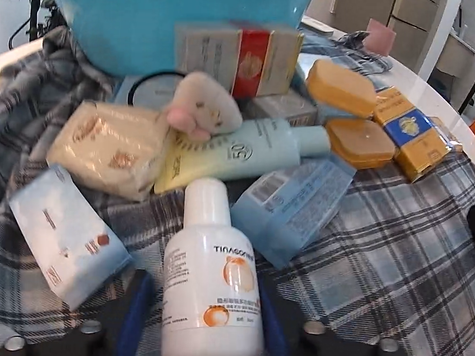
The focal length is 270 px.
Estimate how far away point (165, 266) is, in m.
0.104
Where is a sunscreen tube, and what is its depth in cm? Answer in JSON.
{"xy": [266, 145], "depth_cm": 14.9}
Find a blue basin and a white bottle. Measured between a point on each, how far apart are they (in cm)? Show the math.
Blue basin: pixel (122, 4), depth ~ 12.8 cm
White bottle: pixel (211, 308), depth ~ 8.3 cm
Difference in the image plane ~ 17.2 cm
Depth difference = 12.8 - 8.3 = 4.5 cm
Distance = sqrt(difference in the image plane**2 + depth difference**2) = sqrt(17.2**2 + 4.5**2) = 17.8 cm
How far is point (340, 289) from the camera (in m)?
0.124
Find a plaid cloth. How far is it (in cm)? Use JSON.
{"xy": [398, 267], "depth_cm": 13.0}
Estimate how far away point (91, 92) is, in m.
0.192
